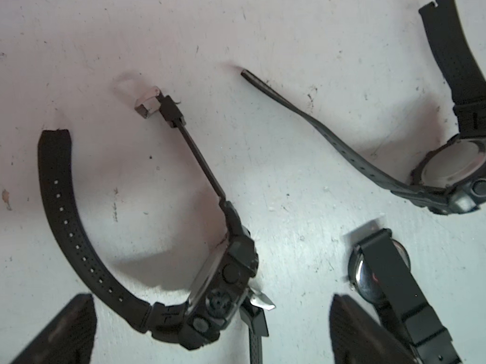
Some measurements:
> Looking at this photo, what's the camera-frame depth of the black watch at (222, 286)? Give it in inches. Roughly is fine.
5 inches.
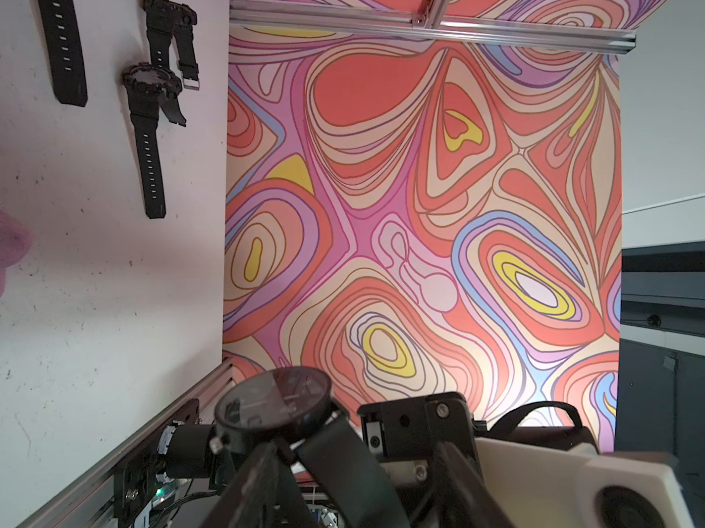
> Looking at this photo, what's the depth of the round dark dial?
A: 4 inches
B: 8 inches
A
